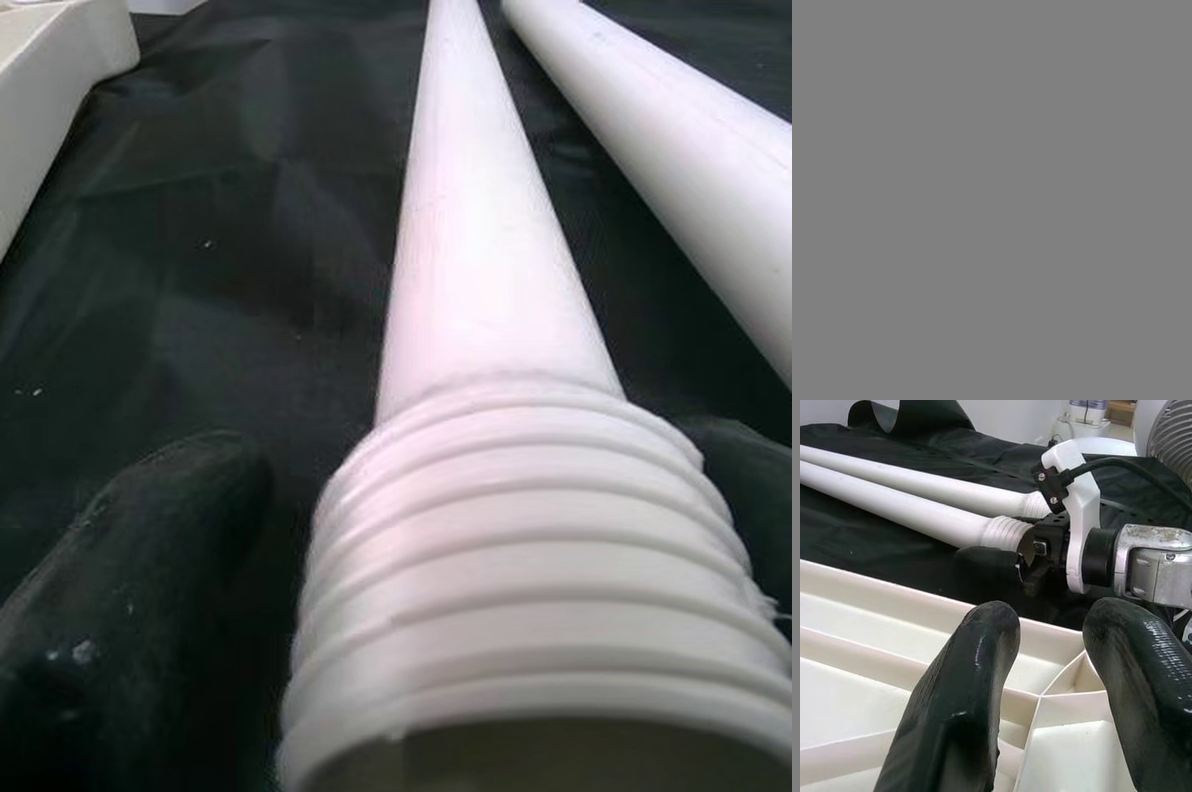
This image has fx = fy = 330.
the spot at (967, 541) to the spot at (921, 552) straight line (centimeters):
6.2
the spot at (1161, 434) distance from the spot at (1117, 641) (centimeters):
53.1
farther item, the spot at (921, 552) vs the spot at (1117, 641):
spot at (921, 552)
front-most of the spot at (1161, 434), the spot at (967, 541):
spot at (967, 541)
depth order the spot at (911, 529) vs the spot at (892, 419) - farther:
spot at (892, 419)
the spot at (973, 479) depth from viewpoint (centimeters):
51.3
